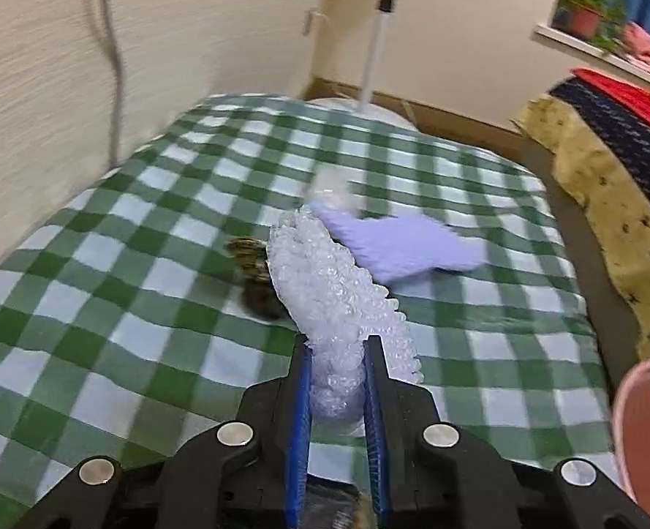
> Estimate the real-world distance between the spot at pixel (78, 134) and the spot at pixel (313, 10). Give it in centimetres. Tell me briefly.
It comes to 109.8 centimetres.
> From the camera's point of view, which is nearer: the spot at pixel (348, 275) or the spot at pixel (313, 10)? Tell me briefly.
The spot at pixel (348, 275) is nearer the lens.
> Looking at this photo, what's the depth of the spot at pixel (603, 66)? Give it in centimetres. Tell me briefly.
I'd say 133.7 centimetres.
> Need the closer of the spot at pixel (303, 350) and the spot at pixel (258, 203) to the camera. Tell me briefly.
The spot at pixel (303, 350) is the nearer one.
> Answer this for the image: the spot at pixel (78, 134) closer to the camera than the spot at pixel (252, 519)? Write 1 for yes and 0 for no.
0
